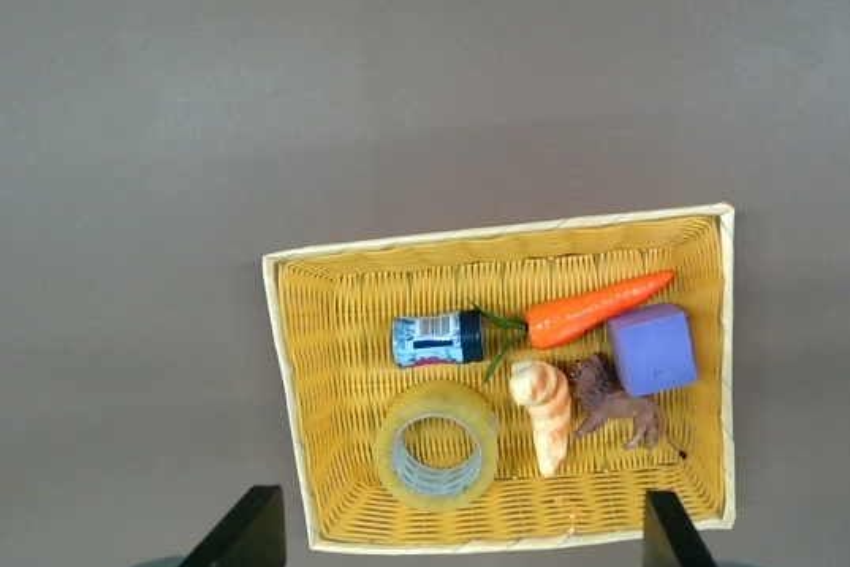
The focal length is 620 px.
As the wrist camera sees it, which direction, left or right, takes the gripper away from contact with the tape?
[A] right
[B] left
A

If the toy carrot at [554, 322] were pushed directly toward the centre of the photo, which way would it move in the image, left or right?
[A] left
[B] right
A

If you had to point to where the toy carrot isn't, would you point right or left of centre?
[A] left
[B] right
A

